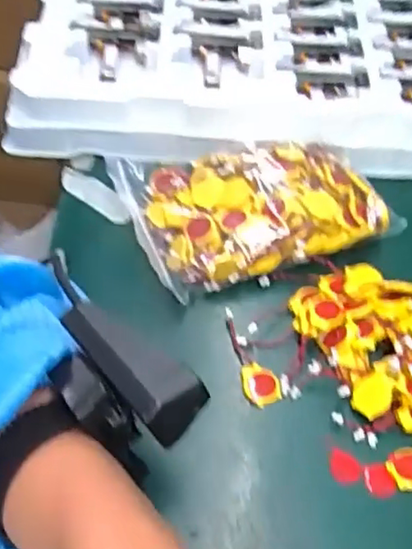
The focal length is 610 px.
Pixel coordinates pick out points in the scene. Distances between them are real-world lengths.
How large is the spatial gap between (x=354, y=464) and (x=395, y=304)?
100mm

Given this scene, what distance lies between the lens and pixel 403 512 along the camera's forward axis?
0.962 feet

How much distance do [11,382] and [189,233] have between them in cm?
16.5

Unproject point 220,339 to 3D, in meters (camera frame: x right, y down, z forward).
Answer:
(0.009, 0.038, 0.349)

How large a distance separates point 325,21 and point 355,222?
205mm

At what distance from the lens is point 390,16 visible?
50.4 cm

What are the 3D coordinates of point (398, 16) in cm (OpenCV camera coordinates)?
(15.6, -20.6, 50.5)

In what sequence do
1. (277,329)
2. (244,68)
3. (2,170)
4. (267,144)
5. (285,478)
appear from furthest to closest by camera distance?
(2,170) → (244,68) → (267,144) → (277,329) → (285,478)

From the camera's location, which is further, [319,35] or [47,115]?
[319,35]

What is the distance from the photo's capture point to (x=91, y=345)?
0.257 metres

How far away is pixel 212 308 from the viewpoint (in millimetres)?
364

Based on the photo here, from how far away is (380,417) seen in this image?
1.042ft

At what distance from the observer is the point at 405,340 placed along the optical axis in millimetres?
327

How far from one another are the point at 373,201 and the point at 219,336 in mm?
135

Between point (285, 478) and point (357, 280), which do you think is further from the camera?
point (357, 280)

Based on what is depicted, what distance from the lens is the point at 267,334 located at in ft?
1.164

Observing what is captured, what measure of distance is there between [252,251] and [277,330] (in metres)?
0.050

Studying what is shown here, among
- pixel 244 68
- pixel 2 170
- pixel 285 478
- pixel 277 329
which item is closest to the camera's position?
pixel 285 478

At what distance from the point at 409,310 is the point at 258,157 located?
0.133 metres

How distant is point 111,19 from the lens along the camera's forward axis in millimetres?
492

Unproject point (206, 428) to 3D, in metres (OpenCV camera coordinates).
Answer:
(0.000, 0.082, 0.318)

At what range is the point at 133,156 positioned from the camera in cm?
44.2
